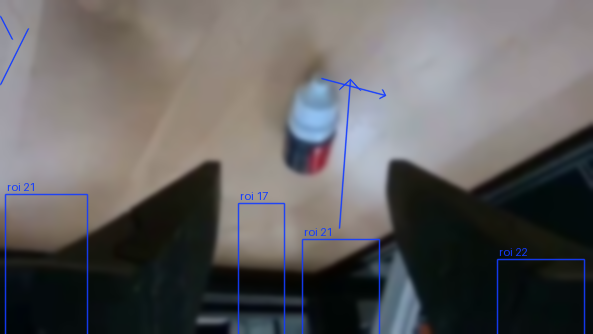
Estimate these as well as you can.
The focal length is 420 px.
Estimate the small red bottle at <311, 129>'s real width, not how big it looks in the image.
~1.7 centimeters

